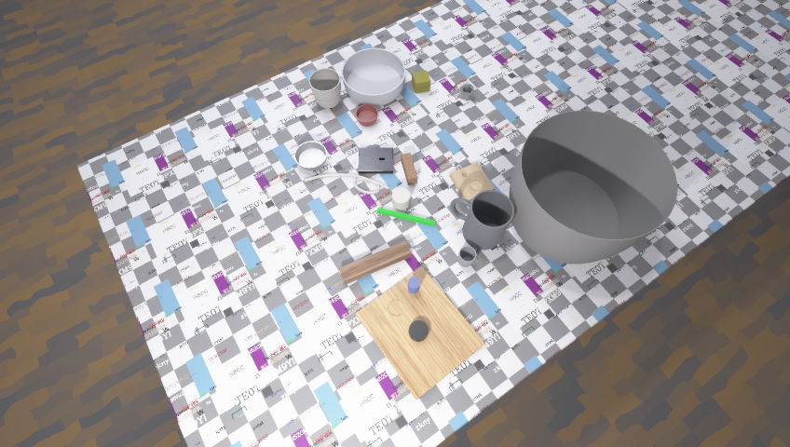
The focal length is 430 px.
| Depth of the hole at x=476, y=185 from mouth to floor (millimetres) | 4 mm |
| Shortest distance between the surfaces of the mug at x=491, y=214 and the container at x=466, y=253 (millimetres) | 17 mm |
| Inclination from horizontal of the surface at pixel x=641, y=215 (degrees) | 81° |
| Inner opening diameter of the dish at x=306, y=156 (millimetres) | 65 mm |
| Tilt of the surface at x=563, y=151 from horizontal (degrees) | 79° |
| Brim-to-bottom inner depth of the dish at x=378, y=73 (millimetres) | 38 mm |
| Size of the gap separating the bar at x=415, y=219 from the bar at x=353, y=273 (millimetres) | 55 mm |
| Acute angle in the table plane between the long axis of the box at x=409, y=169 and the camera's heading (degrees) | 14° |
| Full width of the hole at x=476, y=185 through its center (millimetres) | 29 mm |
